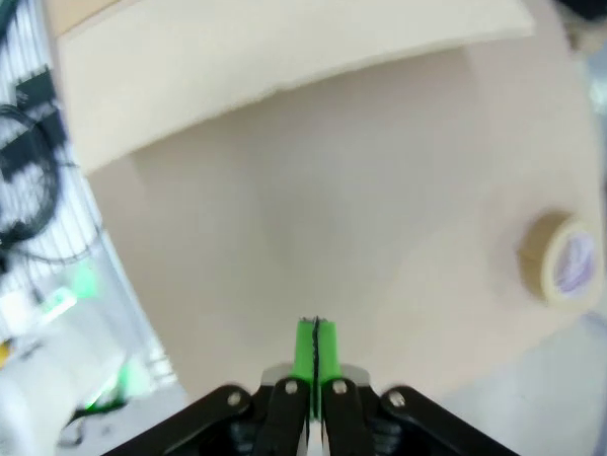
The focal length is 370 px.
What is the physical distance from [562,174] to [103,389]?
27.81 inches

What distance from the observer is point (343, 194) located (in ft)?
1.19

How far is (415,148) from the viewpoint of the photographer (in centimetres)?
35.9

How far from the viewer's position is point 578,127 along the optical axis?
36.6 cm

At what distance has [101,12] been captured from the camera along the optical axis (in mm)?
216

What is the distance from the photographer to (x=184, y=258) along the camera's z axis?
36.4 cm

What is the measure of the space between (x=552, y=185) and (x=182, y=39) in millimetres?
424

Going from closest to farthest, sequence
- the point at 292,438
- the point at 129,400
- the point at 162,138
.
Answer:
the point at 292,438 < the point at 162,138 < the point at 129,400

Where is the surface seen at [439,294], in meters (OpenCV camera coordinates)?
(0.153, 0.073, 0.390)

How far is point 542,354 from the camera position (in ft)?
4.82

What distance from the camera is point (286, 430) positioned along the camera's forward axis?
0.08 m

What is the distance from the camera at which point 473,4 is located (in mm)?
217

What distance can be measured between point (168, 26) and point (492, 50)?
0.34 m

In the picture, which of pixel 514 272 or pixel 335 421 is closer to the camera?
pixel 335 421

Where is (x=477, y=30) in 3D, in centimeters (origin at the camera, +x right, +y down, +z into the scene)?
(12.4, -14.1, 21.5)

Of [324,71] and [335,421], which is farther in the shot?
[324,71]

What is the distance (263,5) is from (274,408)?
22.8 cm

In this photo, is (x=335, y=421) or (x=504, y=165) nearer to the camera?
(x=335, y=421)

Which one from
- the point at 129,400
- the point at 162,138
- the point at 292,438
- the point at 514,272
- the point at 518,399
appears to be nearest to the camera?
the point at 292,438

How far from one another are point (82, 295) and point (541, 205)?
0.66 meters

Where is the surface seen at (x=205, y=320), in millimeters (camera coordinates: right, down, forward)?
(-106, 99, 377)

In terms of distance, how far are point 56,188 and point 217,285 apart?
0.33m

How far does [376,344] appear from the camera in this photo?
0.40 meters
